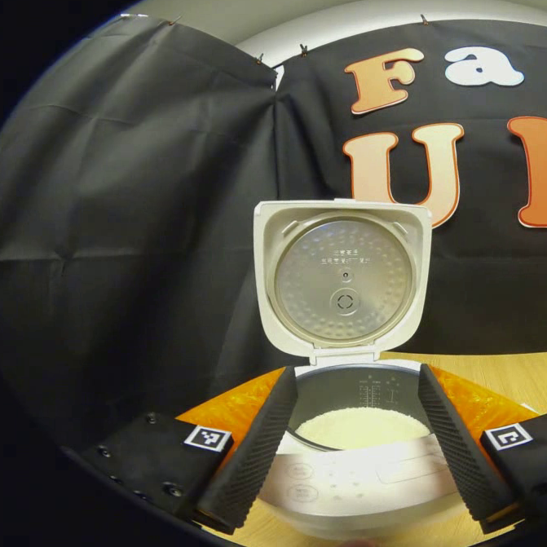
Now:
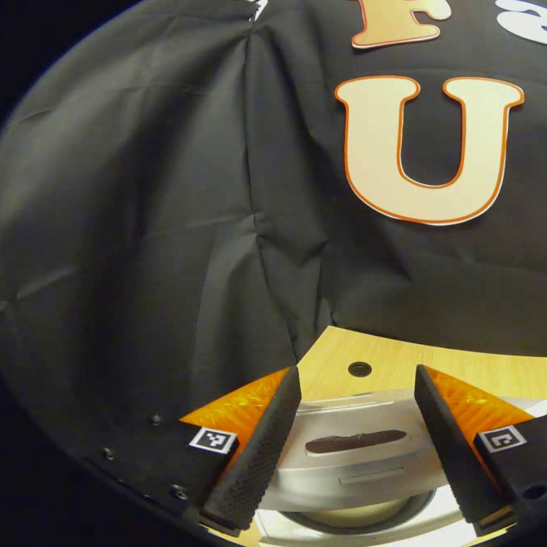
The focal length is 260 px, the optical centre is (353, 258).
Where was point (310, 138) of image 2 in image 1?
[325, 184]
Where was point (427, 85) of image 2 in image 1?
[402, 136]
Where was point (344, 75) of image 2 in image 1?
[347, 135]
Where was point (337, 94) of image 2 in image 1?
[344, 149]
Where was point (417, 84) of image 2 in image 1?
[396, 136]
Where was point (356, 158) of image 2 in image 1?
[360, 195]
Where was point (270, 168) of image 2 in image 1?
hidden
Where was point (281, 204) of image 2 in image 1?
hidden
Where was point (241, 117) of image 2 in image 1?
[281, 171]
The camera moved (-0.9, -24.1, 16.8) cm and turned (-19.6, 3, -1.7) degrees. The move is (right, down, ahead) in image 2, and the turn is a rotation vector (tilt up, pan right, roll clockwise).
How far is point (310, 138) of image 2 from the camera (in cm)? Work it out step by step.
In image 1: (325, 184)
Lens distortion: too large to triangulate
Depth ≈ 50.0 cm
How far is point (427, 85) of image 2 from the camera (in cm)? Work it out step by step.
In image 1: (402, 136)
Lens distortion: too large to triangulate
Depth ≈ 32.4 cm
